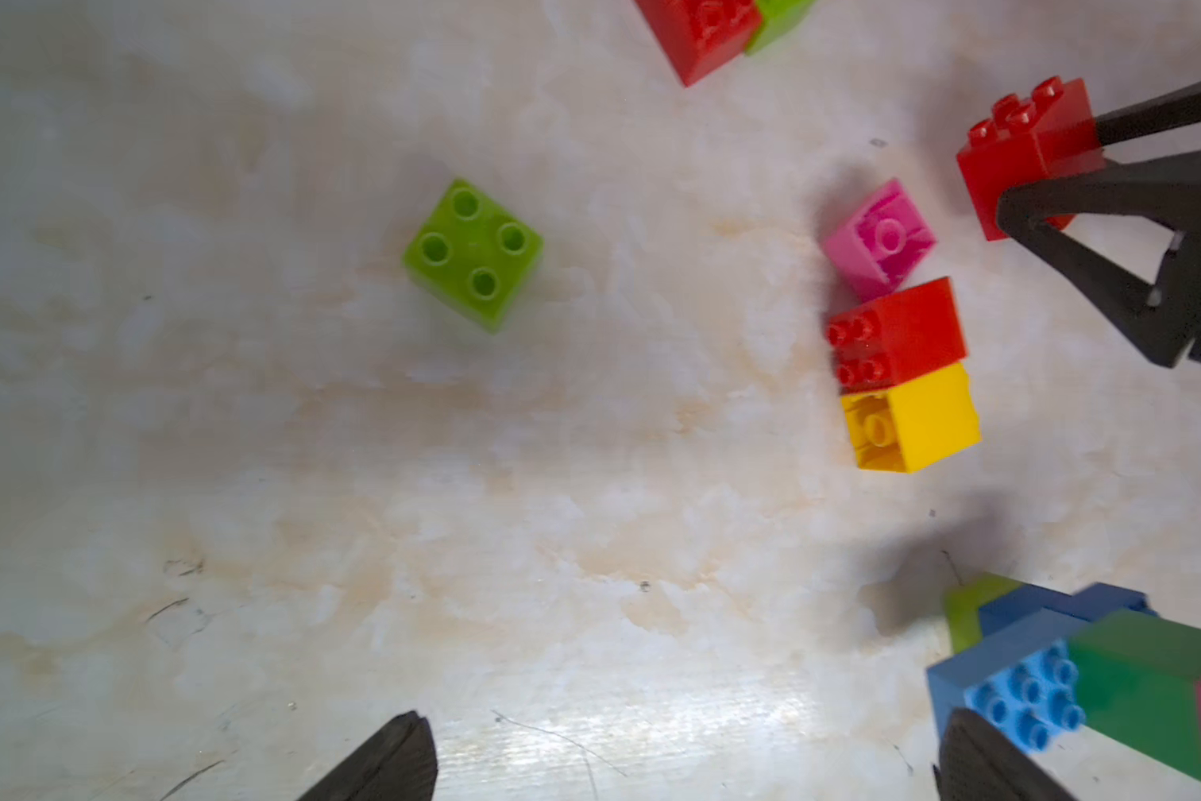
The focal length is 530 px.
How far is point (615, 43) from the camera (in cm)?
19.9
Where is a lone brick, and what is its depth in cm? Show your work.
Pixel: (475, 253)
Edge pixels: (443, 300), (504, 210)
Apparent size = √((504 - 443)² + (300 - 210)²) = 109 px
True size ≈ 3.3 cm
Distance = focal length × true size / apparent size = 530 × 3.3 / 109 = 16.0 cm
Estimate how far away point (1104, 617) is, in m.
0.20
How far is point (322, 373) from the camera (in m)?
0.17
